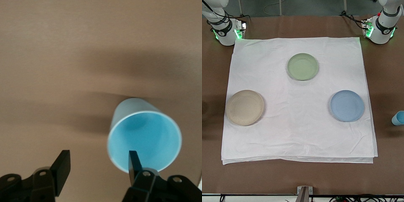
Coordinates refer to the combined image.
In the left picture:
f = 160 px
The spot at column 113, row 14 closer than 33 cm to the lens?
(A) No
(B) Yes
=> (B)
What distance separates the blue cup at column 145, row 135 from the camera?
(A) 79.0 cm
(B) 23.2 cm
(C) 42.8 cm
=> (B)
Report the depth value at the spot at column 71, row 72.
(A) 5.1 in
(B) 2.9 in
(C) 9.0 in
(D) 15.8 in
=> (C)
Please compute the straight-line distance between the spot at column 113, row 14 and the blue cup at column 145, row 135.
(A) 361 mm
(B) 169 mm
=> (B)
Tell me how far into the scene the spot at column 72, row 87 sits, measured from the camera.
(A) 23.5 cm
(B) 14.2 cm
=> (A)
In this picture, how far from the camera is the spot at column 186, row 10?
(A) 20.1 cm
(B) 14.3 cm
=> (A)
